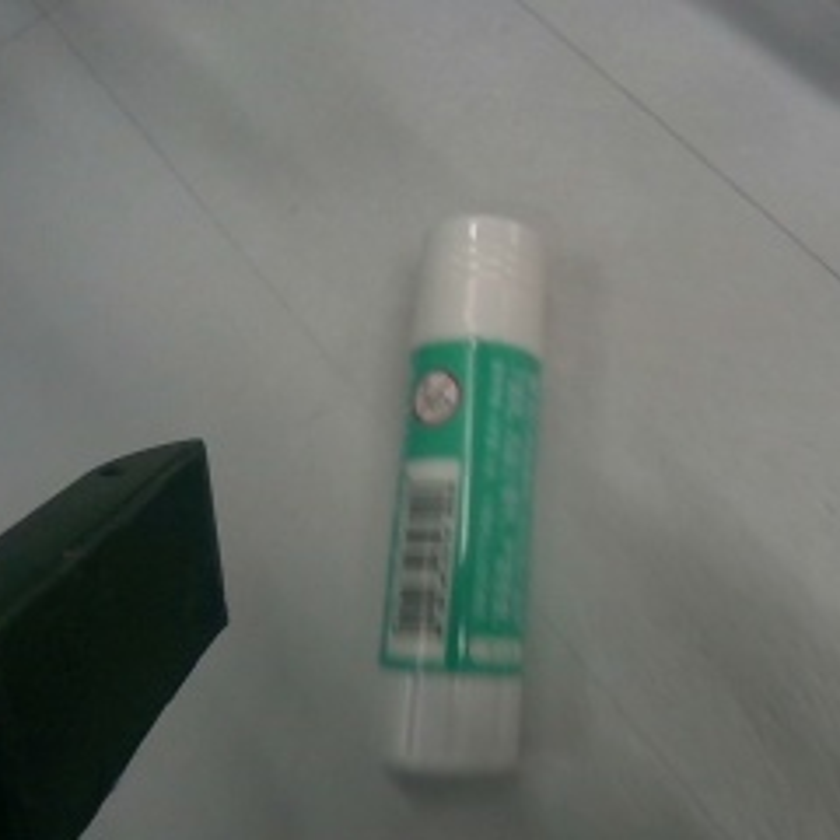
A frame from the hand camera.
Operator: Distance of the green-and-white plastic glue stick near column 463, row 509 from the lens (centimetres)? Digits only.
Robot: 12.8
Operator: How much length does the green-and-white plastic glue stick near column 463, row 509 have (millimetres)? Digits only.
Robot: 103
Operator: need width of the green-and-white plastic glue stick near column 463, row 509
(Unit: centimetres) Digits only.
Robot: 2.3
